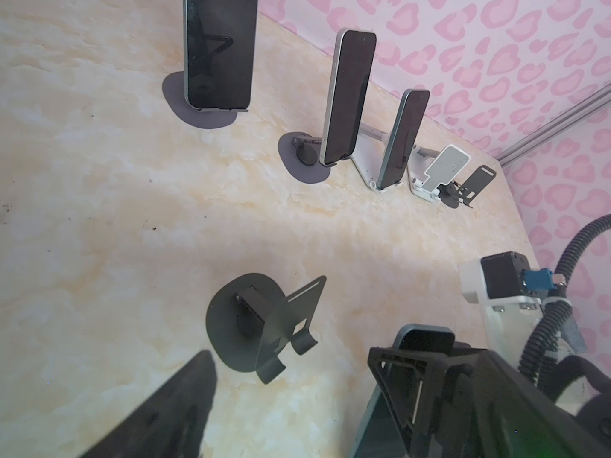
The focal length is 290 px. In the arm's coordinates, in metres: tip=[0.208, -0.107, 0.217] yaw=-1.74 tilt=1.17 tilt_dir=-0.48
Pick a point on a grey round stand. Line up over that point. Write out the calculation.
Grey round stand: pixel (173, 87)
Where the gripper would land: (196, 394)
Offset right in the image ≈ -0.106 m
Offset up in the image ≈ 0.293 m
Image right, in the arm's axes = (cos(yaw), sin(yaw)) = (cos(-1.74), sin(-1.74)) = (-0.168, -0.986)
Image up, in the arm's axes = (-sin(yaw), cos(yaw)) = (0.986, -0.168)
Move = offset right * image right + offset up * image up = -0.106 * (-0.168, -0.986) + 0.293 * (0.986, -0.168) = (0.307, 0.055) m
Goal = tip + move = (0.208, -0.107) + (0.307, 0.055) = (0.515, -0.052) m
Distance to move = sqrt(0.307^2 + 0.055^2) = 0.312 m
Lined up to begin with (within 0.02 m)? 0.312 >= 0.02, so no
